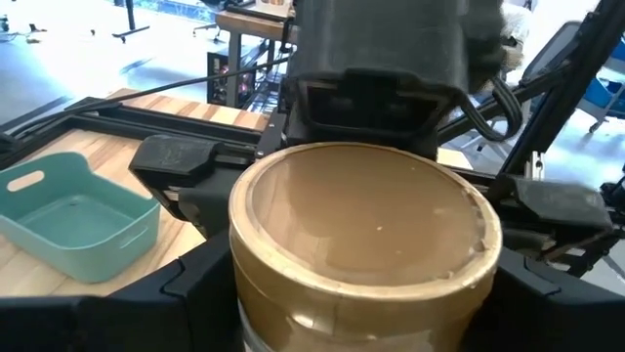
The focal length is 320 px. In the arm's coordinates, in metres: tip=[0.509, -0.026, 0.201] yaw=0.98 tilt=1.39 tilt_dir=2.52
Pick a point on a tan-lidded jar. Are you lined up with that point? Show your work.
Tan-lidded jar: at (365, 230)
Going straight down, the gripper lands at: (343, 234)
Error right in the image ≈ -0.002 m
Error up in the image ≈ -0.026 m
Image right, in the arm's axes = (cos(yaw), sin(yaw)) = (cos(0.98), sin(0.98)) = (0.557, 0.830)
Image up, in the arm's axes = (-sin(yaw), cos(yaw)) = (-0.830, 0.557)
Move = error right · image right + error up · image up = -0.002 · (0.557, 0.830) + (-0.026) · (-0.830, 0.557) = (0.020, -0.016) m
New position = tip + move = (0.509, -0.026) + (0.020, -0.016) = (0.529, -0.042) m
Distance to move = √(0.020² + (-0.016)²) = 0.026 m
Lined up (within 0.02 m)? 0.026 ≥ 0.02, so no
